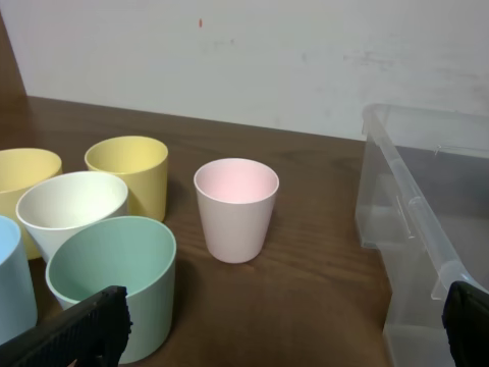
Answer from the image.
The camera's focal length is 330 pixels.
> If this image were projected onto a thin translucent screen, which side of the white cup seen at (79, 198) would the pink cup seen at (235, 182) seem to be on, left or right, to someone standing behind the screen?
left
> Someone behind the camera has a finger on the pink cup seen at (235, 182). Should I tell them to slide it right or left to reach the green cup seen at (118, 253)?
left
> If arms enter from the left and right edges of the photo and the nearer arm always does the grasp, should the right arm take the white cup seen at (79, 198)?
no
